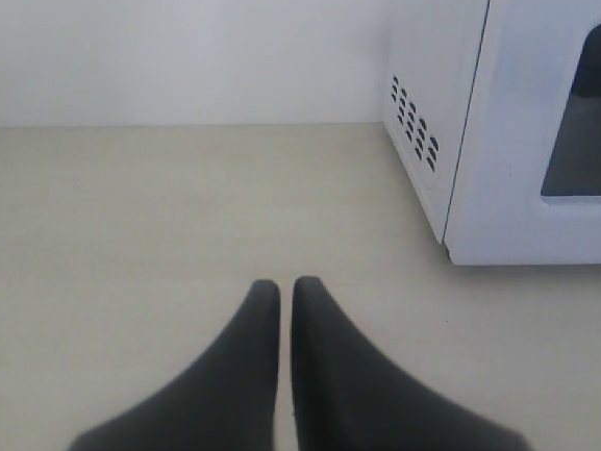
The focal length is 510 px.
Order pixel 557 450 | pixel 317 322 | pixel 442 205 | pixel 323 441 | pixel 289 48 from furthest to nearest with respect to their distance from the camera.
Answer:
1. pixel 289 48
2. pixel 442 205
3. pixel 557 450
4. pixel 317 322
5. pixel 323 441

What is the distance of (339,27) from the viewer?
421 mm

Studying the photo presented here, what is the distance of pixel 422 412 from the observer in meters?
0.064

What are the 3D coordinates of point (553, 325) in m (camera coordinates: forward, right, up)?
(0.267, 0.127, -0.050)

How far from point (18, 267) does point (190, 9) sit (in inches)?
9.44

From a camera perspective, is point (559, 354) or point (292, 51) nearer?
point (559, 354)

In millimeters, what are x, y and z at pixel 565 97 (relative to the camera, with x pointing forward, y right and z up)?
(236, 120, 58)

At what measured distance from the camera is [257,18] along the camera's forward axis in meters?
0.415

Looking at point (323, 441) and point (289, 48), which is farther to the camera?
point (289, 48)

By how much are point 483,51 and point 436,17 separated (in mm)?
86

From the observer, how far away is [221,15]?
0.414 metres

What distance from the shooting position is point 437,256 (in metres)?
0.312

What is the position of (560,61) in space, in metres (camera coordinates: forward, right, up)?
(0.227, 0.114, 0.072)

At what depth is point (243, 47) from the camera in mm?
430

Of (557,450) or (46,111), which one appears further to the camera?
(46,111)

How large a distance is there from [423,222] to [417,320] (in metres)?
0.092

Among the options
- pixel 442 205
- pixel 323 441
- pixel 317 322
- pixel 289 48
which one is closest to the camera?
pixel 323 441

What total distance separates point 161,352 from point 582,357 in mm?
199

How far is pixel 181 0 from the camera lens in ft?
1.332

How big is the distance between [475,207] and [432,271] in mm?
49

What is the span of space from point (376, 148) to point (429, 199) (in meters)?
0.118

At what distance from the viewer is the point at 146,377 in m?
0.240

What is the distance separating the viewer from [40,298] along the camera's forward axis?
28.4 cm
